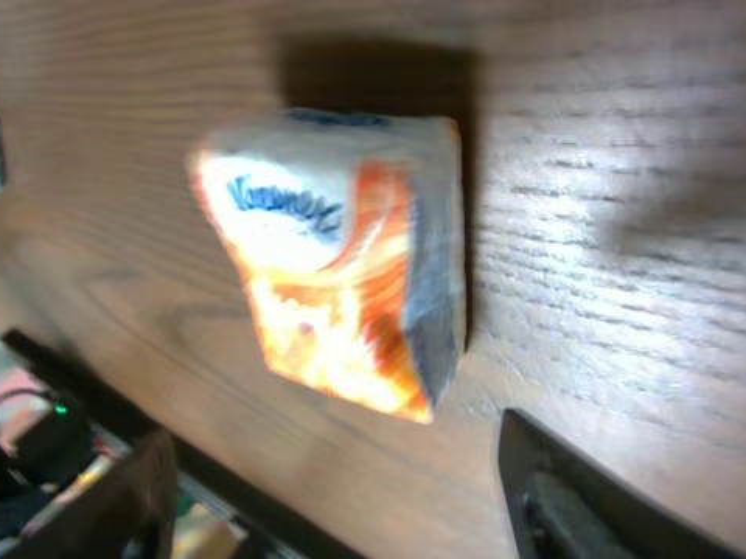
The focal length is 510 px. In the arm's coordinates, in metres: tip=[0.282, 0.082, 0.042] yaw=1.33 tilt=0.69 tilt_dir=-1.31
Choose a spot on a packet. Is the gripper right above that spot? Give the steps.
Packet: pixel (328, 187)
Where the gripper would land: (398, 363)
Offset right in the image ≈ -0.017 m
Offset up in the image ≈ 0.040 m
Image right, in the arm's axes = (cos(yaw), sin(yaw)) = (cos(1.33), sin(1.33)) = (0.238, 0.971)
Image up, in the arm's axes = (-sin(yaw), cos(yaw)) = (-0.971, 0.238)
Move = offset right × image right + offset up × image up = -0.017 × (0.238, 0.971) + 0.040 × (-0.971, 0.238) = (-0.043, -0.007) m
Target = tip + move = (0.282, 0.082) + (-0.043, -0.007) = (0.239, 0.075) m
Distance to move = √((-0.043)² + (-0.007)²) = 0.044 m
Lined up (within 0.02 m)? 0.044 ≥ 0.02, so no
